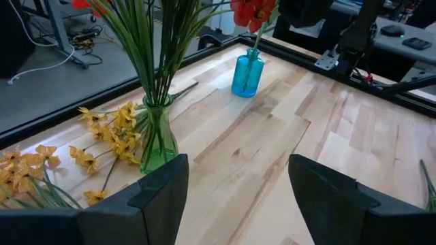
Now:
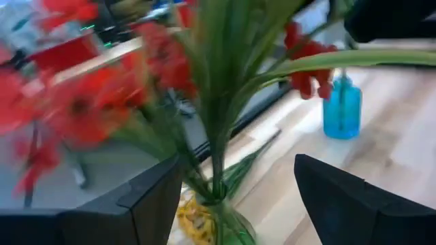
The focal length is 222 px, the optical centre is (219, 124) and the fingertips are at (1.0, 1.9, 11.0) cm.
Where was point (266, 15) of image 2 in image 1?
out of view
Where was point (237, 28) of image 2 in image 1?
out of view
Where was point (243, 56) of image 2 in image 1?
out of view
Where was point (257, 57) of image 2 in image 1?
out of view
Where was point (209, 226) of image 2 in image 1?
[134, 141]
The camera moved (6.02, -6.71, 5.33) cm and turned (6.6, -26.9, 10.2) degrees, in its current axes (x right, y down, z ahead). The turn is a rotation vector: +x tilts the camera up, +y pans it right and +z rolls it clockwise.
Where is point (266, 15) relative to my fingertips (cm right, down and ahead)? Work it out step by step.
In image 1: out of view, so can't triangulate
Depth by eye ≈ 13.3 cm
Right of the camera = (x - centre x) * depth / focal length = (266 - 219) * 13.3 / 222 = 2.8 cm
Down from the camera = (y - centre y) * depth / focal length = (15 - 124) * 13.3 / 222 = -6.5 cm
Offset = (right, down, depth) - fingertips = (2.8, -6.5, 13.3) - (1.0, 1.9, 11.0) = (1.8, -8.4, 2.3) cm
Between the fingers? no
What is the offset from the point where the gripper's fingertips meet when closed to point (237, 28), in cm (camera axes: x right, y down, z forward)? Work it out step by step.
In image 1: out of view, so can't triangulate
Depth by eye ≈ 13.8 cm
Right of the camera = (x - centre x) * depth / focal length = (237 - 219) * 13.8 / 222 = 1.1 cm
Down from the camera = (y - centre y) * depth / focal length = (28 - 124) * 13.8 / 222 = -6.0 cm
Offset = (right, down, depth) - fingertips = (1.1, -6.0, 13.8) - (1.0, 1.9, 11.0) = (0.1, -7.9, 2.8) cm
Between the fingers? no
